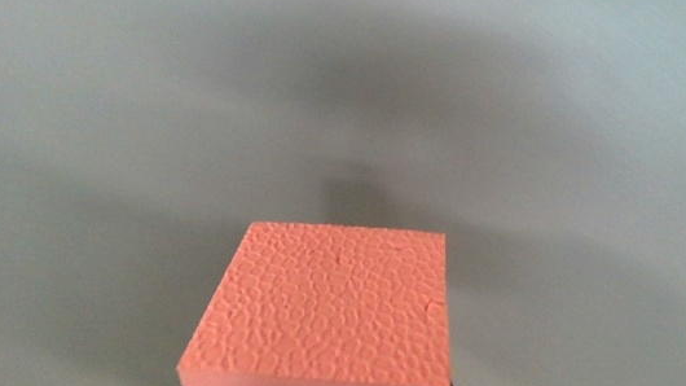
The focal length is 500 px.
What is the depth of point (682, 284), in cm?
21.8
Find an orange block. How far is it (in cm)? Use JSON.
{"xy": [312, 367], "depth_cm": 10.6}
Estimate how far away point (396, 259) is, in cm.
13.9
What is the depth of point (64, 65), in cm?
27.5
